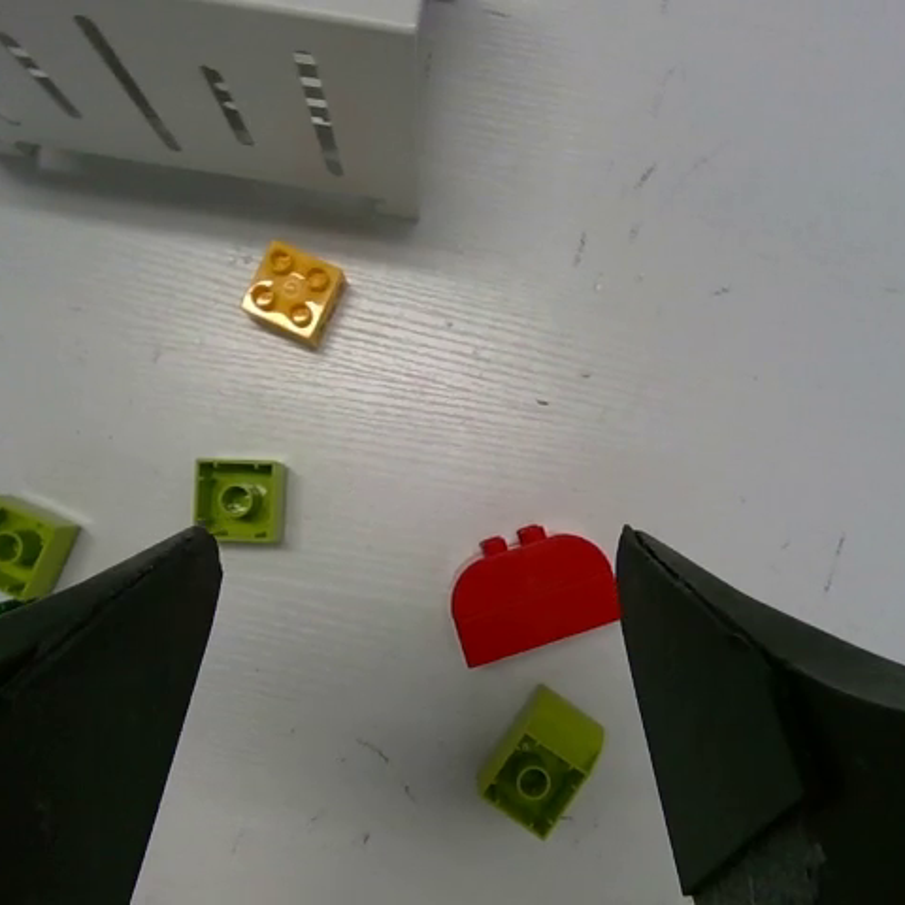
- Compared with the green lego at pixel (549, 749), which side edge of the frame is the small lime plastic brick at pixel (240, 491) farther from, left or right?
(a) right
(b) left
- (a) right
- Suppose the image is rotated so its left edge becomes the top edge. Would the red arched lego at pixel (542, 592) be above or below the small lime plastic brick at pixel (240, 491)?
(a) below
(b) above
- (a) below
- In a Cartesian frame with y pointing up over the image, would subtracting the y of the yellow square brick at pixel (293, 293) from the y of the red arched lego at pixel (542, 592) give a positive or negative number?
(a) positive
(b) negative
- (b) negative
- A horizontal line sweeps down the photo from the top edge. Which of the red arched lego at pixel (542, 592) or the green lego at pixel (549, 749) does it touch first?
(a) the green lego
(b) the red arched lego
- (b) the red arched lego
